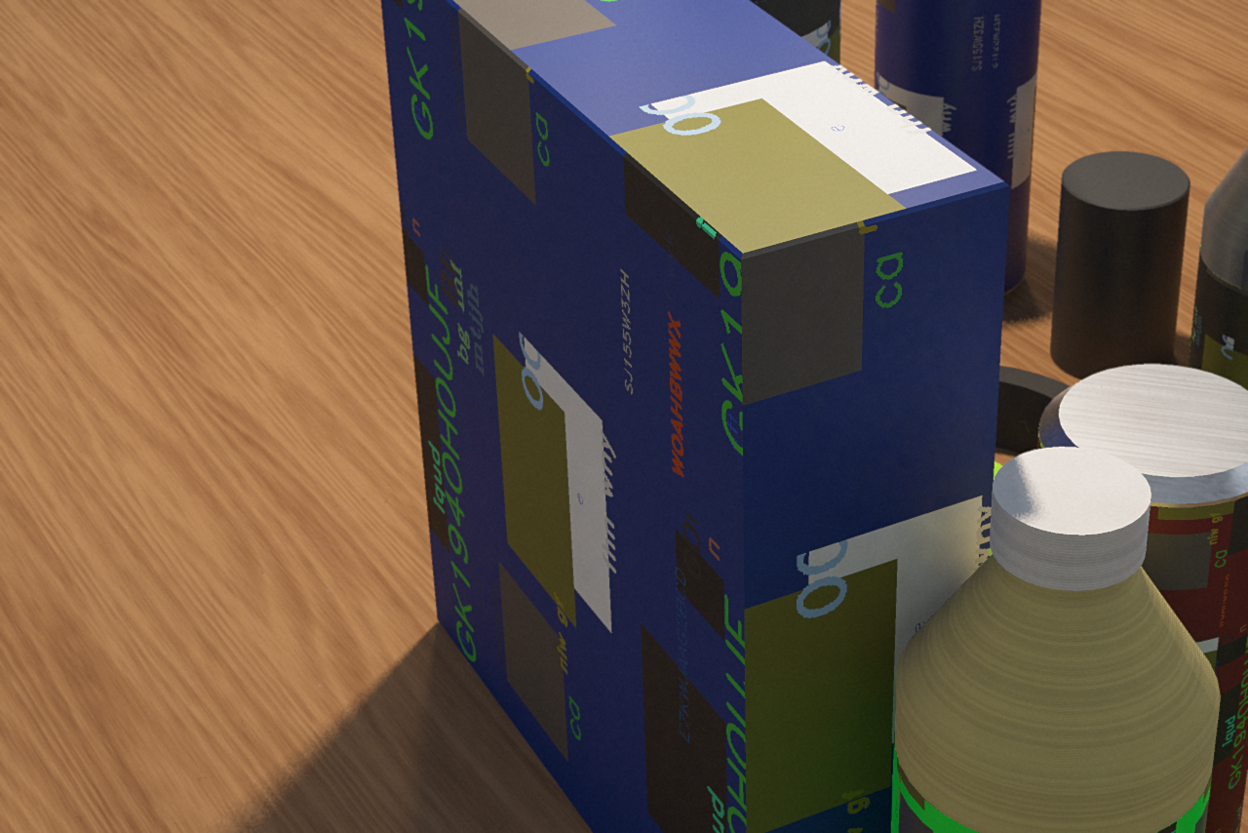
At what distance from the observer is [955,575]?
0.527 meters

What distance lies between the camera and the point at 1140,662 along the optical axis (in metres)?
0.483

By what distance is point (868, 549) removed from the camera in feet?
1.680

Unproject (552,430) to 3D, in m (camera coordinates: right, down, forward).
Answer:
(-0.017, 0.003, 0.580)

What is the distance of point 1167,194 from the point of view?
77.6cm

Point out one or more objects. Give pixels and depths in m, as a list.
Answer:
- bottle [1056, 673]: 0.480 m

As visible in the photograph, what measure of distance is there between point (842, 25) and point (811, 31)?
0.342 metres

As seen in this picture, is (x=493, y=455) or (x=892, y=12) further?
(x=892, y=12)

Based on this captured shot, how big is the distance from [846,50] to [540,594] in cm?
46.5

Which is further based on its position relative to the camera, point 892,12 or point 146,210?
point 146,210

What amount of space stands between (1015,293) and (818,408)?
1.256 feet

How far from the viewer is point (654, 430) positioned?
0.522m

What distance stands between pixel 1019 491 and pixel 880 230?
57mm

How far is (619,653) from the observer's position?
0.579 m

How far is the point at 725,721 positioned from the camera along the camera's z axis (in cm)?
53.0

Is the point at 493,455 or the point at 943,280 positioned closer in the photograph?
the point at 943,280

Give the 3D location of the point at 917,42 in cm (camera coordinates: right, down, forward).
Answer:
(9.3, -11.8, 79.6)

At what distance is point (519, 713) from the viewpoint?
2.174 feet
